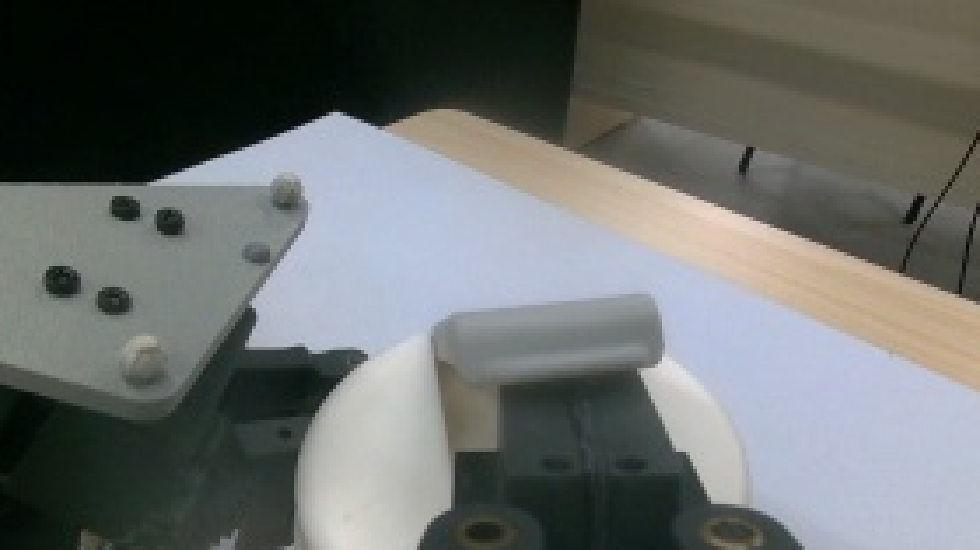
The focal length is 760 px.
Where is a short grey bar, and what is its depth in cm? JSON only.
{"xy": [547, 341], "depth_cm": 9.7}
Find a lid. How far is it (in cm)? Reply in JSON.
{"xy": [365, 453], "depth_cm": 13.0}
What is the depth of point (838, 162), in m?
1.363
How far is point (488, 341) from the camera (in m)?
0.097
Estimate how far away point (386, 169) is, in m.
0.468
